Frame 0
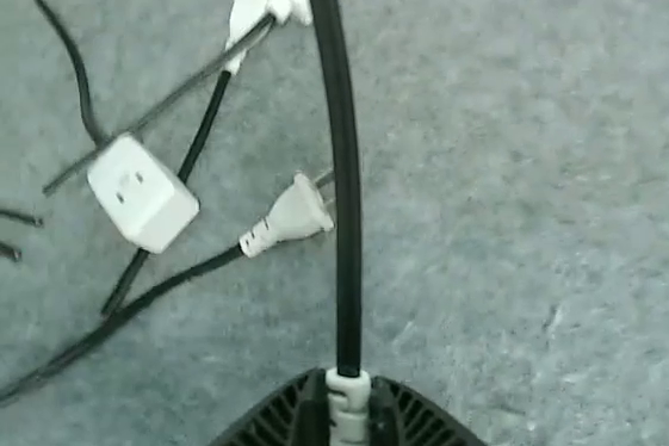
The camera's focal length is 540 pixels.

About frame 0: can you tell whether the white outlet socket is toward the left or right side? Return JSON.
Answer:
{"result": "left"}
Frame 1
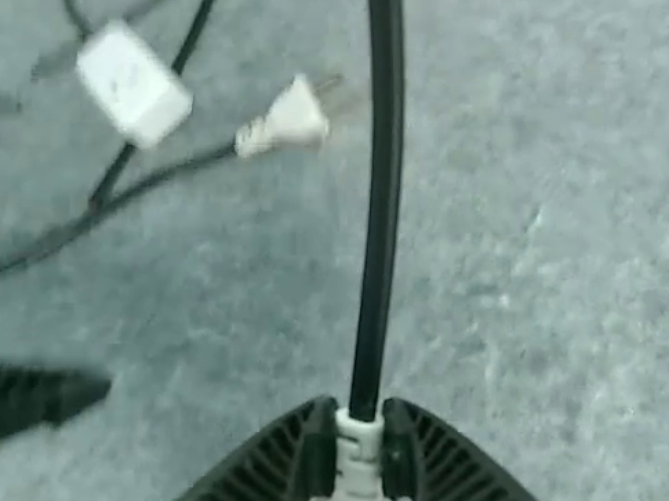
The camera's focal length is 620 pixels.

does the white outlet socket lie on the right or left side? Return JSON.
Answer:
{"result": "left"}
